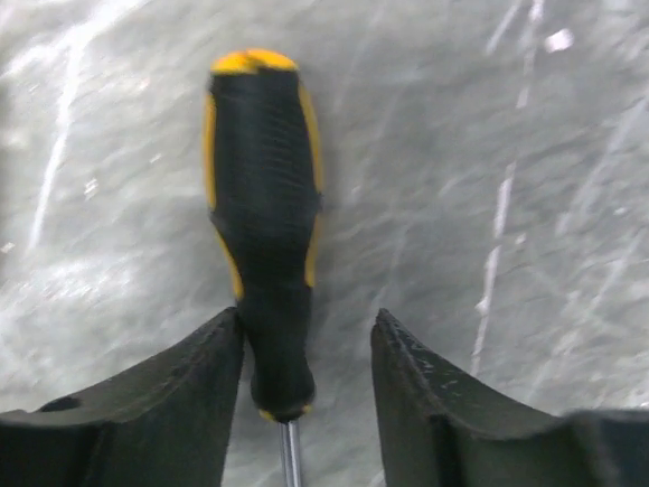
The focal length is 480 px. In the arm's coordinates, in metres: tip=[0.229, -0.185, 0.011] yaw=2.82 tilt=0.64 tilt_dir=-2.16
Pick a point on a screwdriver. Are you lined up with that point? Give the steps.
Screwdriver: pixel (262, 139)
Spot straight below the gripper: (305, 316)
Offset right in the image ≈ -0.013 m
Offset up in the image ≈ 0.054 m
Image right, in the arm's axes = (cos(yaw), sin(yaw)) = (cos(2.82), sin(2.82)) = (-0.949, 0.316)
Image up, in the arm's axes = (-sin(yaw), cos(yaw)) = (-0.316, -0.949)
Move = offset right × image right + offset up × image up = -0.013 × (-0.949, 0.316) + 0.054 × (-0.316, -0.949) = (-0.005, -0.055) m
Target = tip + move = (0.229, -0.185) + (-0.005, -0.055) = (0.224, -0.240) m
Distance to move = √((-0.005)² + (-0.055)²) = 0.055 m
Lined up (within 0.02 m)? 0.055 ≥ 0.02, so no
